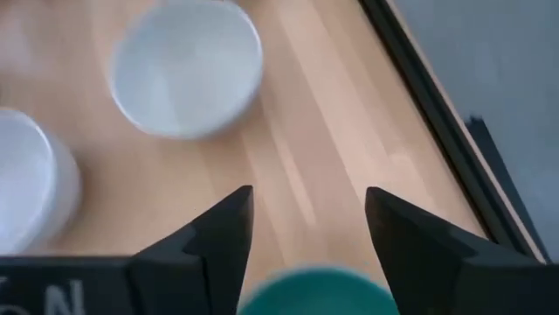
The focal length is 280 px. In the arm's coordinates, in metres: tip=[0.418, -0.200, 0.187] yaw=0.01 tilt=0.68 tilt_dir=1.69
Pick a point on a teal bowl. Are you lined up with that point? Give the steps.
Teal bowl: pixel (320, 290)
Going straight down, the gripper lands at: (305, 232)
Offset right in the picture ~ 0.010 m
Offset up in the picture ~ -0.050 m
Picture right, in the arm's axes = (cos(yaw), sin(yaw)) = (cos(0.01), sin(0.01)) = (1.000, 0.010)
Picture up, in the arm's axes = (-sin(yaw), cos(yaw)) = (-0.010, 1.000)
Move = offset right * picture right + offset up * picture up = 0.010 * (1.000, 0.010) + (-0.050) * (-0.010, 1.000) = (0.011, -0.050) m
New position = tip + move = (0.418, -0.200) + (0.011, -0.050) = (0.429, -0.250) m
Length of the move = sqrt(0.011**2 + (-0.050)**2) = 0.051 m
Lined up (within 0.02 m)? 0.051 >= 0.02, so no
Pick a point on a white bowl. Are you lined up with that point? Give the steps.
White bowl: pixel (39, 174)
Going straight down, the gripper lands at: (305, 232)
Offset right in the picture ~ -0.291 m
Offset up in the picture ~ 0.061 m
Picture right, in the arm's axes = (cos(yaw), sin(yaw)) = (cos(0.01), sin(0.01)) = (1.000, 0.010)
Picture up, in the arm's axes = (-sin(yaw), cos(yaw)) = (-0.010, 1.000)
Move = offset right * picture right + offset up * picture up = -0.291 * (1.000, 0.010) + 0.061 * (-0.010, 1.000) = (-0.292, 0.058) m
New position = tip + move = (0.418, -0.200) + (-0.292, 0.058) = (0.126, -0.142) m
Length of the move = sqrt((-0.292)**2 + 0.058**2) = 0.298 m
Lined up (within 0.02 m)? 0.298 >= 0.02, so no
